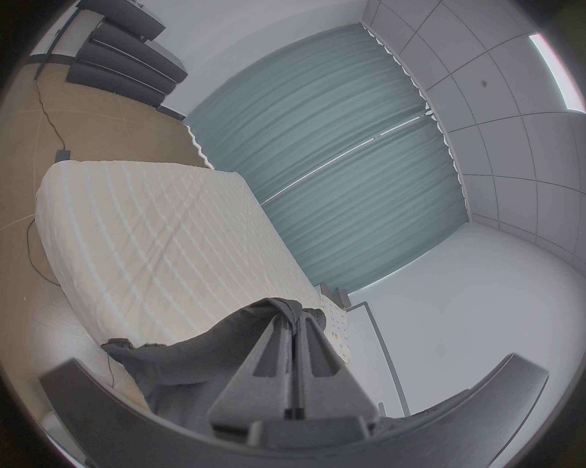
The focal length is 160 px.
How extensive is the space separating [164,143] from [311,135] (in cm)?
156.4

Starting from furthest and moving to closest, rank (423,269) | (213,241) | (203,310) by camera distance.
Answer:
(423,269)
(213,241)
(203,310)

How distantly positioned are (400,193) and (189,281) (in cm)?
216.5

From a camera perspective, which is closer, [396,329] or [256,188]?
[396,329]

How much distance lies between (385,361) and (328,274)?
124.9 centimetres

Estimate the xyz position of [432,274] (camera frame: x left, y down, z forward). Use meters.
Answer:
(-1.694, 0.489, 1.498)

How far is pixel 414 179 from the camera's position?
1.605 metres

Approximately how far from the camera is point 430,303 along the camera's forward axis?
1217mm

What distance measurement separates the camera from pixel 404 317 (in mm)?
1298

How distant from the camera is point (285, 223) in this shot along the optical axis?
1928 millimetres

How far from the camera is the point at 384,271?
1.990 meters

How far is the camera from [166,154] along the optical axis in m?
1.154

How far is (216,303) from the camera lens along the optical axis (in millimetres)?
530

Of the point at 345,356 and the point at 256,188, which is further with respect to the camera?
the point at 256,188

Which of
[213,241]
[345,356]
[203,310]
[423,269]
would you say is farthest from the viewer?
[423,269]

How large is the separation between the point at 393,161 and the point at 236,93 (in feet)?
6.897

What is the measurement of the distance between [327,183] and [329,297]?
1456 mm

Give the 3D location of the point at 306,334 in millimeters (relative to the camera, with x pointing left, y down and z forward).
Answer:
(-7, 49, 69)

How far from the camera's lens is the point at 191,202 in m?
0.667

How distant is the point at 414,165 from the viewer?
1.555 m

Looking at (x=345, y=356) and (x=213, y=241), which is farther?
(x=345, y=356)

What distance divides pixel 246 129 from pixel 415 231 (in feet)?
8.240

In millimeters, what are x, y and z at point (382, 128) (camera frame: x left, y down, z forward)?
(-1048, -1234, 1477)
